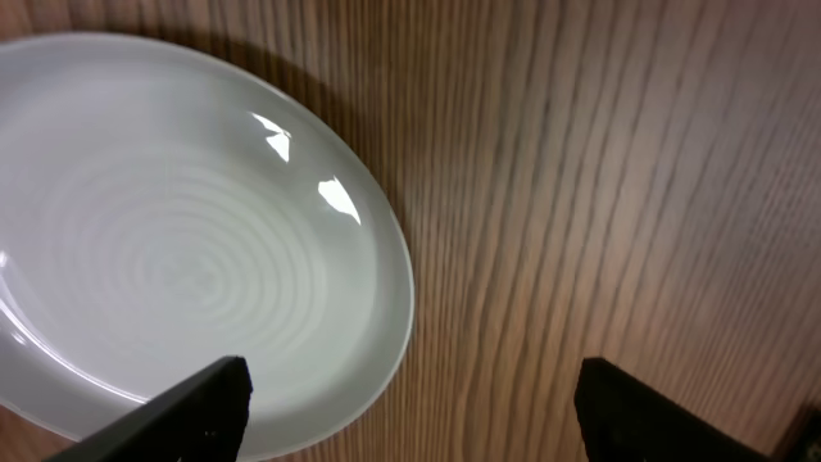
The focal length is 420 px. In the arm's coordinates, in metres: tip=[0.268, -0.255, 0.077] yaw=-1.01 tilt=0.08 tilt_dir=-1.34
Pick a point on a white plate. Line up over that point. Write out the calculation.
White plate: pixel (203, 243)
Going straight down, the gripper lands at: (392, 231)
Error right in the picture ≈ -0.075 m
Error up in the picture ≈ -0.005 m
Picture right, in the arm's axes = (cos(yaw), sin(yaw)) = (cos(-1.01), sin(-1.01)) = (0.532, -0.847)
Picture up, in the arm's axes = (-sin(yaw), cos(yaw)) = (0.847, 0.532)
Move = error right · picture right + error up · picture up = -0.075 · (0.532, -0.847) + (-0.005) · (0.847, 0.532) = (-0.044, 0.061) m
New position = tip + move = (0.268, -0.255) + (-0.044, 0.061) = (0.224, -0.194) m
Distance to move = √((-0.044)² + 0.061²) = 0.075 m
Lined up to begin with (within 0.02 m)? 0.075 ≥ 0.02, so no
